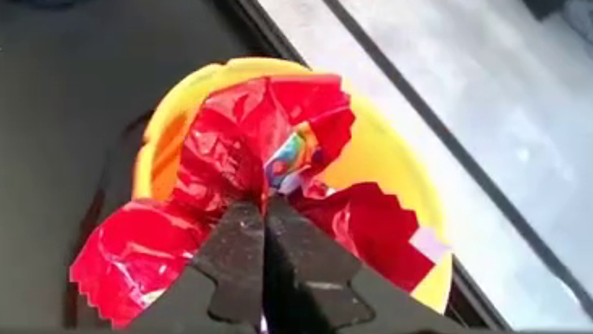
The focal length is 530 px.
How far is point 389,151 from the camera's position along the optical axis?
32.3 cm

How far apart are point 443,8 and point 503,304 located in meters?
1.24

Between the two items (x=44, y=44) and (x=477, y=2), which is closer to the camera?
(x=44, y=44)

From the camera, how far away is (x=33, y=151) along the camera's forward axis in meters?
0.35

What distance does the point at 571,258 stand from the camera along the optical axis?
193.0cm

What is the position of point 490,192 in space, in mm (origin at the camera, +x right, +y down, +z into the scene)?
(633, 80, 1894)

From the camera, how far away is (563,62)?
8.328ft

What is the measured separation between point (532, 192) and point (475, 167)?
24.5cm

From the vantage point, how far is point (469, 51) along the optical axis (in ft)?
7.36

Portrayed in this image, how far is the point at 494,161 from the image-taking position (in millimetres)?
1987

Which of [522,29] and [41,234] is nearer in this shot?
[41,234]

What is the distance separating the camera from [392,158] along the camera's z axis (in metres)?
0.32

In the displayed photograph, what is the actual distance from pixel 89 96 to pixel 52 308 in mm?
163

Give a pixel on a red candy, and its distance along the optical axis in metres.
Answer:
(261,159), 0.113 metres

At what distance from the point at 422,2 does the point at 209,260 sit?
2.35 m

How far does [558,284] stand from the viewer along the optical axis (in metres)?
1.84

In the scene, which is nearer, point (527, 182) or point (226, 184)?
point (226, 184)

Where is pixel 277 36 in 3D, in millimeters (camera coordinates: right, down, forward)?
(-19, -123, 497)
